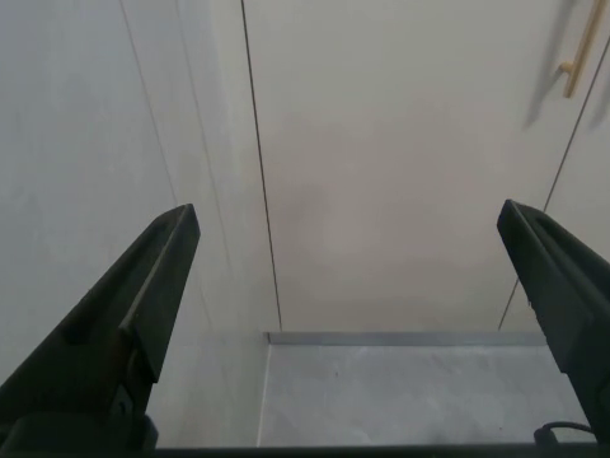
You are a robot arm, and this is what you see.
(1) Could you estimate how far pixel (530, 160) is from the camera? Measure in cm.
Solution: around 50.6 cm
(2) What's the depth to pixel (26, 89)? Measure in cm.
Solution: around 15.0 cm
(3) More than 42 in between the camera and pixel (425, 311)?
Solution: no
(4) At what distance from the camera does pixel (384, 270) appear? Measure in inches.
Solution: around 24.3 in
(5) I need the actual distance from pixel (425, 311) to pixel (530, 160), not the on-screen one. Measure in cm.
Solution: around 29.2 cm
